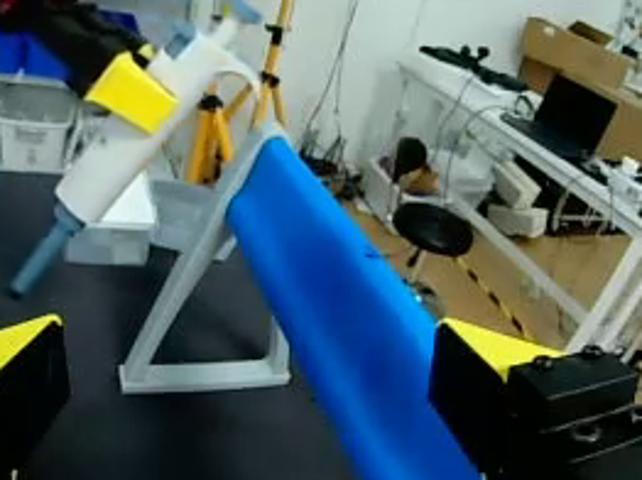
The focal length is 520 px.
larger camera distance the spot at pixel (518, 162) or the stand @ (332, 309): The spot at pixel (518, 162).
straight-line distance the spot at pixel (616, 248) to the stand @ (332, 309): 11.8 ft.
Euclidean the spot at pixel (327, 375)–the spot at pixel (329, 199): 0.3 ft.
dist the spot at pixel (518, 162) to the spot at pixel (390, 79): 3.3 ft.
the spot at pixel (390, 79) or the spot at pixel (532, 268) in front: The spot at pixel (532, 268).
